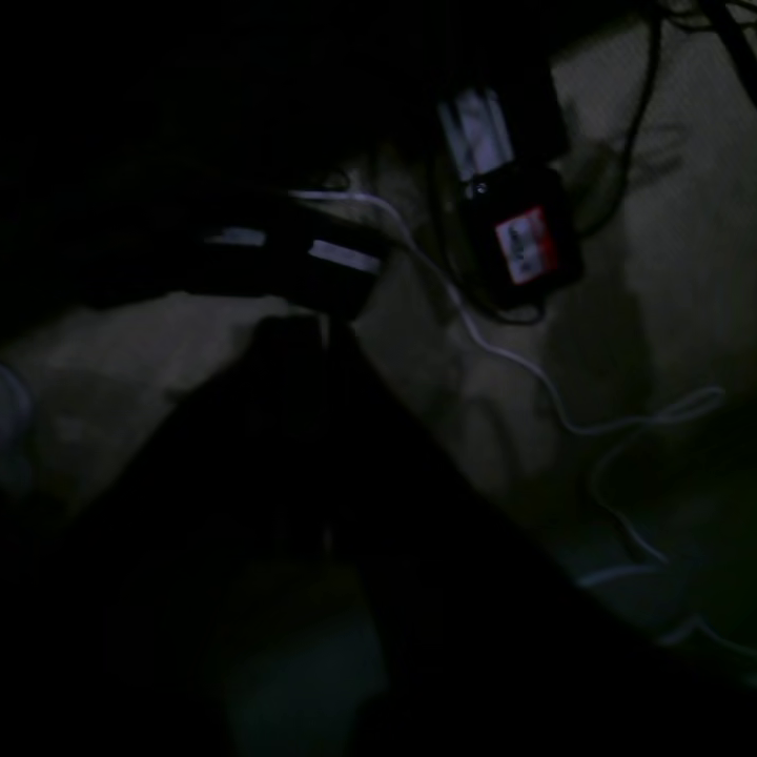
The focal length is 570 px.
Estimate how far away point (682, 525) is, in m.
0.984
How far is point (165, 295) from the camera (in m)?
0.693
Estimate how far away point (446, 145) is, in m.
0.624
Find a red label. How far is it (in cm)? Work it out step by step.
Position in the image: (522, 245)
Edge pixels: (517, 216), (538, 276)
Size in pixels = sqrt((538 - 517)^2 + (276 - 216)^2) = 64 px
True size: about 7.3 cm
Depth = focal length * true size / size in pixels = 570 * 7.3 / 64 = 65.0 cm
